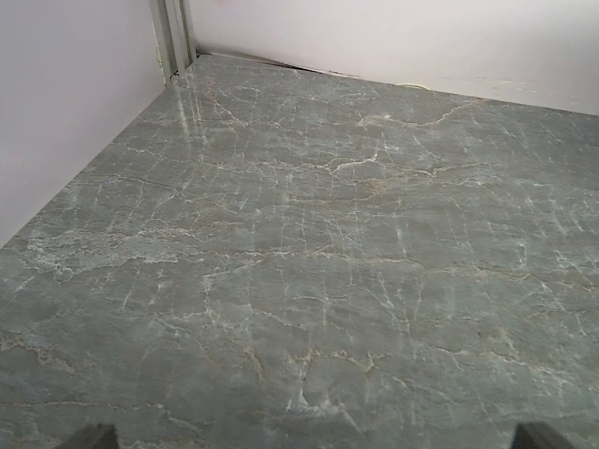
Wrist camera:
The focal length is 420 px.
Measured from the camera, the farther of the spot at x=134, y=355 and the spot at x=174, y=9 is the spot at x=174, y=9.
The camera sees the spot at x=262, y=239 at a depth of 274 millimeters.
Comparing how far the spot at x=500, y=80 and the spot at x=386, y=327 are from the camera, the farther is the spot at x=500, y=80.
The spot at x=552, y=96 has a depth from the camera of 399 millimeters.
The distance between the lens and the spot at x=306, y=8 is 413 millimeters.
